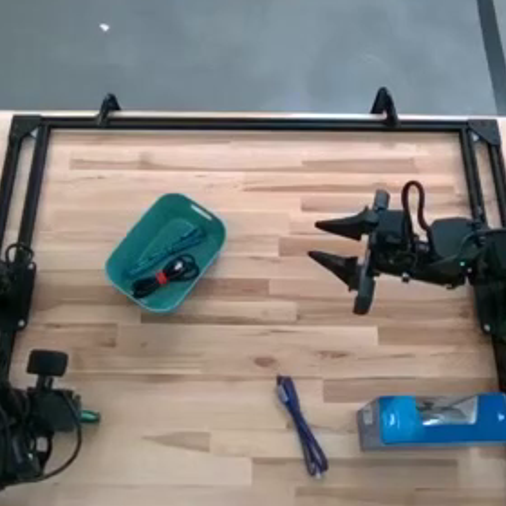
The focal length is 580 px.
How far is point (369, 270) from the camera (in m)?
0.80
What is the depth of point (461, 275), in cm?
78.9
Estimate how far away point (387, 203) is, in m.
0.83
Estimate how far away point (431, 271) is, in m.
0.78
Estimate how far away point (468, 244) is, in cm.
70.6
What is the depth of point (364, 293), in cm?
75.0
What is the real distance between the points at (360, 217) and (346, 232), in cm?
3.8
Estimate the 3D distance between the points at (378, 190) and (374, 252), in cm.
9.2
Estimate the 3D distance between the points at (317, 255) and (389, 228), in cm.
11.5
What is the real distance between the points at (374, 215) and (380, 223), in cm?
7.3
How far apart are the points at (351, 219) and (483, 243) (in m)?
0.19
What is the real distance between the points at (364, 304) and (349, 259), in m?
0.07
